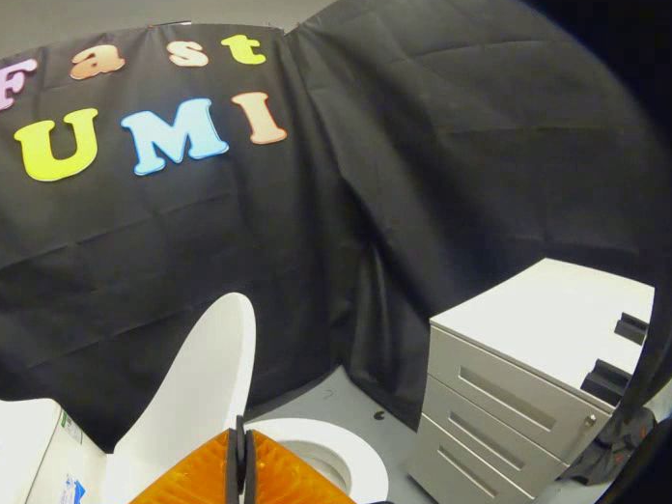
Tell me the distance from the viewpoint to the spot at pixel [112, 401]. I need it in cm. 76.3cm
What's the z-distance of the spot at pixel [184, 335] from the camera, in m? 0.961m
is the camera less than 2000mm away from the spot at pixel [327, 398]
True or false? true
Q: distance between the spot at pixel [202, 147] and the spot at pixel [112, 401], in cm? 112.4cm
